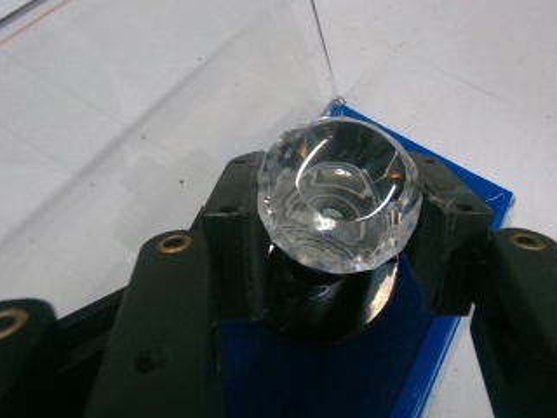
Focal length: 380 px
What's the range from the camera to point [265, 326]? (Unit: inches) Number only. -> 4.7
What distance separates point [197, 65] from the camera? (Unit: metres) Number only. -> 0.195
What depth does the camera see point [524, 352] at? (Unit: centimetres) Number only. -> 5.7
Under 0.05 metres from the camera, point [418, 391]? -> no
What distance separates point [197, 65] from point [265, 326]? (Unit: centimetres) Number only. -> 13.8
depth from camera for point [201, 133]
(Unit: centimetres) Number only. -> 17.6
